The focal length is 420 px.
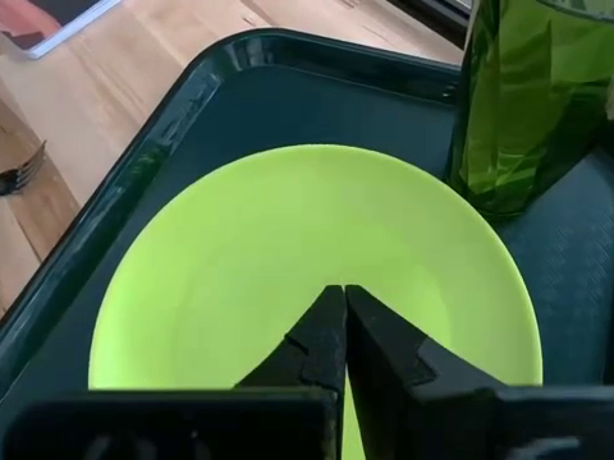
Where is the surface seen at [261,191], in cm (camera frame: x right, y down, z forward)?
(-3.1, -2.6, 28.2)

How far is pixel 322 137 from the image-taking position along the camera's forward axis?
0.317 metres

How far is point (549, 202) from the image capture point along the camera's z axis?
0.894 ft

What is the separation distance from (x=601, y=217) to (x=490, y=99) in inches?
5.56

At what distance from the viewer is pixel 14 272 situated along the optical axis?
0.295 metres

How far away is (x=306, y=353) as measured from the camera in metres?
0.068

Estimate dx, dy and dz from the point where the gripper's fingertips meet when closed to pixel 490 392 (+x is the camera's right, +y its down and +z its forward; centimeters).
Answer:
(0.6, -0.4, -7.0)

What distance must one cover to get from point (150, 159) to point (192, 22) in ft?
0.556

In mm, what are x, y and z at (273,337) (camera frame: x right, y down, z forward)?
(-20, 65, 248)

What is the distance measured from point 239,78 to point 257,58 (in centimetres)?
2.3

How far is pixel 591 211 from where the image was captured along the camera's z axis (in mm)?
266

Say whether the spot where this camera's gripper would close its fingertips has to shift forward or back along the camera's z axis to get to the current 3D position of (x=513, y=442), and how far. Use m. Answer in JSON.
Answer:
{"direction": "back", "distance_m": 0.073}

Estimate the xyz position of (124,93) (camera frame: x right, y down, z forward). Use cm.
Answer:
(-16.0, -11.9, 36.4)

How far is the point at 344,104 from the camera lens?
1.083ft

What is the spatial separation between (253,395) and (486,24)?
0.582ft

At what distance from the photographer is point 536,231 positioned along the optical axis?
264 millimetres

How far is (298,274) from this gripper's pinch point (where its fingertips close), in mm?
156

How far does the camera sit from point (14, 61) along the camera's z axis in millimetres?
400

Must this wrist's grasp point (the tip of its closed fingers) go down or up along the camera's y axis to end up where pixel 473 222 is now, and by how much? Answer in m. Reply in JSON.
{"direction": "up", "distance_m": 0.023}

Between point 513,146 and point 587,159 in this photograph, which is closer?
point 513,146

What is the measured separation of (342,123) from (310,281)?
0.132 m

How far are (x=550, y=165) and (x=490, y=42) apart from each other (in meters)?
0.072

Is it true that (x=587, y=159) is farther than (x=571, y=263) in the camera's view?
Yes

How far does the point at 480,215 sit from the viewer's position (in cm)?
26.1

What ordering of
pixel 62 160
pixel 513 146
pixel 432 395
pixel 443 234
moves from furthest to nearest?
1. pixel 62 160
2. pixel 443 234
3. pixel 513 146
4. pixel 432 395

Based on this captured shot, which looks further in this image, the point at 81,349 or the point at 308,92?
the point at 308,92

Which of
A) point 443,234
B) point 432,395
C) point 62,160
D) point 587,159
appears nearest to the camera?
point 432,395
